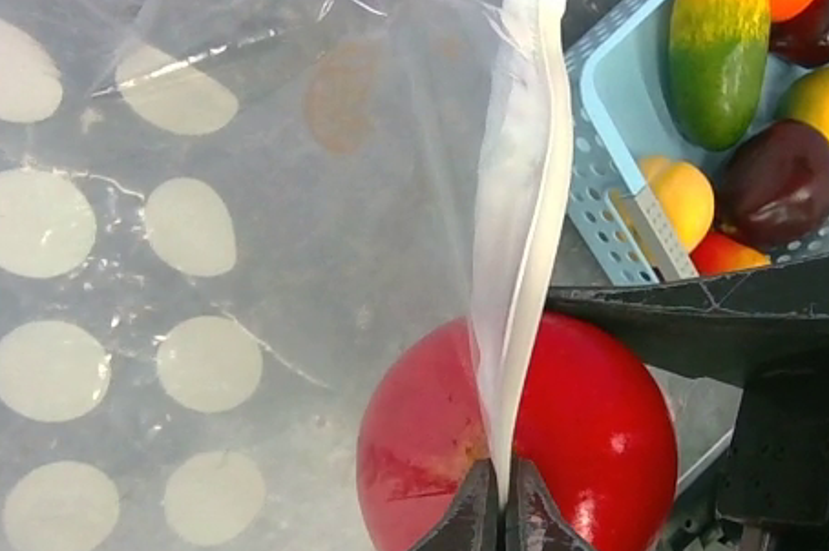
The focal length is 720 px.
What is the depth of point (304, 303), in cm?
34.6
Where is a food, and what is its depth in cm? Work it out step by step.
Pixel: (718, 30)
Edges: (668, 38), (766, 49)
Size in the image = √((766 - 668)² + (49 - 38)²) = 99 px
Actual size ≈ 5.8 cm
Depth = focal length · actual size / size in the image = 720 · 5.8 / 99 = 42.2 cm
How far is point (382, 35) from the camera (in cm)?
33.8
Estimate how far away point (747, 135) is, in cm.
49.2
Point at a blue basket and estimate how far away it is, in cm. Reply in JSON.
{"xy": [614, 81], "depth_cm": 43.2}
